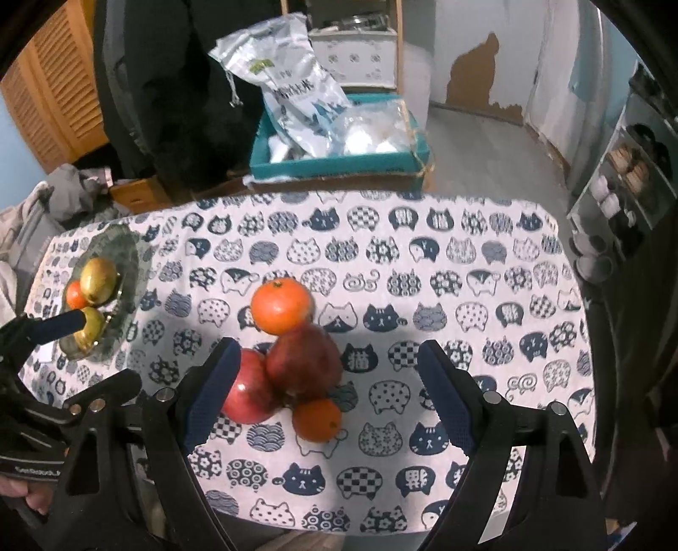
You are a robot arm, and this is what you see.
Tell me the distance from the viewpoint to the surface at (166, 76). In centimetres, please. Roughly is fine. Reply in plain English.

About 36 centimeters.

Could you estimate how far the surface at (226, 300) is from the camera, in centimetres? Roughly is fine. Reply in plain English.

It's roughly 31 centimeters from the lens.

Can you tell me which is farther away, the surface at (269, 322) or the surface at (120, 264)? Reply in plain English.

The surface at (120, 264), by depth.

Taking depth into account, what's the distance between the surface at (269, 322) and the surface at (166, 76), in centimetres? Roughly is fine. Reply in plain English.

Around 56 centimeters.

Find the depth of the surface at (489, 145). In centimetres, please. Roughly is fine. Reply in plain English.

105 centimeters or so.

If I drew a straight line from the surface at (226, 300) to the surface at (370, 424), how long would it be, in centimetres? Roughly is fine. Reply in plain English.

Just about 22 centimeters.

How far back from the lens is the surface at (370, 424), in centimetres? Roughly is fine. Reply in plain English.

Its depth is about 22 centimeters.

